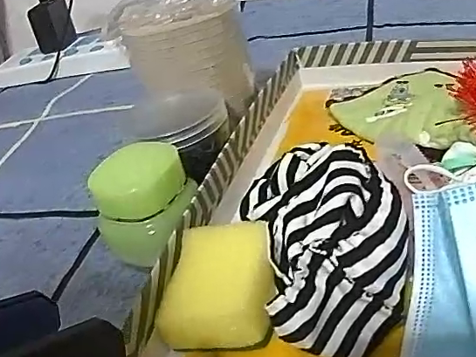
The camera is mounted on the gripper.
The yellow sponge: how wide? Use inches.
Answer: around 2.0 inches
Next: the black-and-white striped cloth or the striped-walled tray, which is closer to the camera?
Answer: the black-and-white striped cloth
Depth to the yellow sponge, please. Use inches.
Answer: around 9.2 inches
